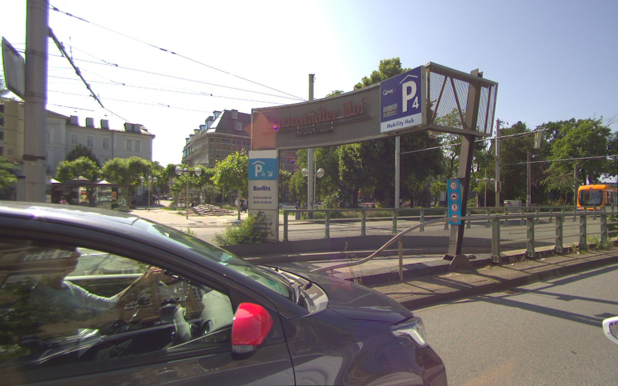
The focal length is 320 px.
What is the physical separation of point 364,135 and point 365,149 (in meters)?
22.7

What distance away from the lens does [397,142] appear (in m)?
26.8

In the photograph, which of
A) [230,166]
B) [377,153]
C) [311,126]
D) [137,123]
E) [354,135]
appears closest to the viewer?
[354,135]

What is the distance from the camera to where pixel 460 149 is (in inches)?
270

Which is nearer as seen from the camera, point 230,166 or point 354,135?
point 354,135

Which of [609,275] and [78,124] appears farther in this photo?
[78,124]

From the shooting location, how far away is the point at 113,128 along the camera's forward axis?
61.4 meters

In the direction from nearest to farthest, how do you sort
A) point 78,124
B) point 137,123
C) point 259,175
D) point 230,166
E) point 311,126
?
1. point 311,126
2. point 259,175
3. point 230,166
4. point 78,124
5. point 137,123

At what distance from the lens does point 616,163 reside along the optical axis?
56.1m

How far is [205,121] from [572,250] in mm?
75172

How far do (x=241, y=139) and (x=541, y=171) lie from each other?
5989cm

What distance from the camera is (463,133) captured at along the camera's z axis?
6861 mm

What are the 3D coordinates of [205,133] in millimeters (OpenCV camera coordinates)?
(-24456, -13644, 72972)

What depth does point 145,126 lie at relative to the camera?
69.7 metres

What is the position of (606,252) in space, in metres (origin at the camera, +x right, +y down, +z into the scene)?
(8.16, 1.53, 8.75)

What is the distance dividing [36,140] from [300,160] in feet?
146

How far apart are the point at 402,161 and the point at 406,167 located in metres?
0.82

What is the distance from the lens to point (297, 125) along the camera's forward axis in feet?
28.0

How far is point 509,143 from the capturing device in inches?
1673

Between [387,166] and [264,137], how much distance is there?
22.7 m

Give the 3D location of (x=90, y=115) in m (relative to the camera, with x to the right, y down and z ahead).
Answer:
(-41.64, -14.47, 59.87)

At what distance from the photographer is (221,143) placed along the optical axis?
7289 centimetres
